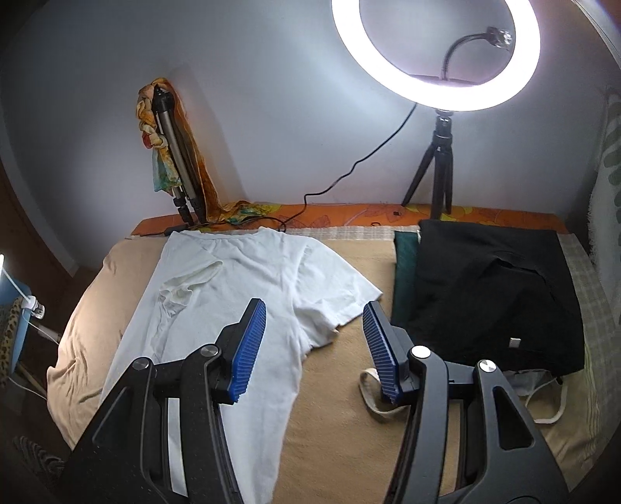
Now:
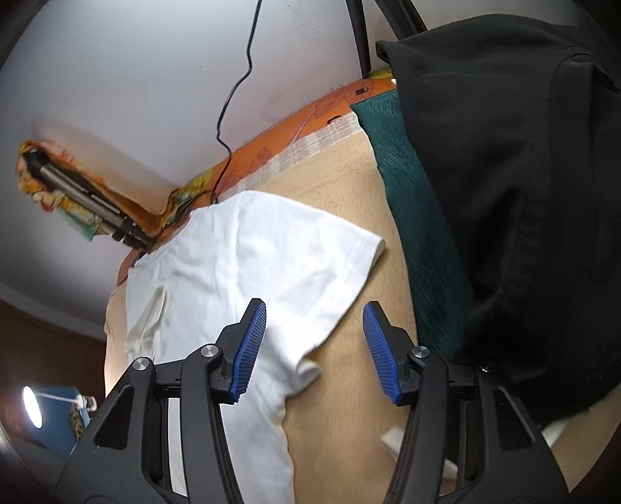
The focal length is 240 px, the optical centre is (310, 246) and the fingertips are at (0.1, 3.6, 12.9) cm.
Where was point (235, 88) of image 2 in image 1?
[337, 180]
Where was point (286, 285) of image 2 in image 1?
[329, 296]
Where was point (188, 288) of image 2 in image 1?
[246, 273]
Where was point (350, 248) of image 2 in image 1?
[365, 292]
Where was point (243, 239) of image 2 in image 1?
[306, 264]
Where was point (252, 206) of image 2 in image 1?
[317, 250]
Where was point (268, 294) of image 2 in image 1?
[316, 297]
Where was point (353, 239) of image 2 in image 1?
[369, 289]
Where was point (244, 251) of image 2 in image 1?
[305, 270]
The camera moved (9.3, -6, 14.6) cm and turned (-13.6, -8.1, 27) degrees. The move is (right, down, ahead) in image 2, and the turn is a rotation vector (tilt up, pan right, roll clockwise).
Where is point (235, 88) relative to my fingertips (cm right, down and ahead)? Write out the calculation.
Same point in image 1: (337, 180)
Lens distortion: too large to triangulate
Depth by eye ≈ 23.4 cm
Right of the camera ≈ -9.1 cm
Down from the camera ≈ -19.2 cm
From the fingertips = (right, down, depth) - fingertips = (-9.1, -19.2, 23.4) - (0.1, 3.6, 12.9) = (-9.2, -22.8, 10.5) cm
Between the fingers? no
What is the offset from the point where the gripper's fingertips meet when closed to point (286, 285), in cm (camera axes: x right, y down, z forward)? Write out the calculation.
Same point in image 1: (329, 296)
Lens distortion: small
With the camera's turn undone = (329, 296) rotated by (13.6, 8.1, -27) degrees = (370, 219)
Disparity in x = 370 - 286 = 84 px
Pixels from centre = 370 - 310 = 60 px
Depth = (focal length · move right - pixels from centre · move ahead) / disparity = (240 · 9.3 - 60 · 14.6) / 84 = (2232 - 876) / 84 = 1356 / 84 = 16.1 cm
Right of the camera = (x - centre x) · depth / focal length = (286 - 310) · 16.1 / 240 = -1.6 cm
Down from the camera = (y - centre y) · depth / focal length = (285 - 246) · 16.1 / 240 = 2.6 cm
From the fingertips = (right, down, depth) - fingertips = (-1.6, 2.6, 16.1) - (0.1, 3.6, 12.9) = (-1.7, -1.0, 3.2) cm
Between the fingers? no
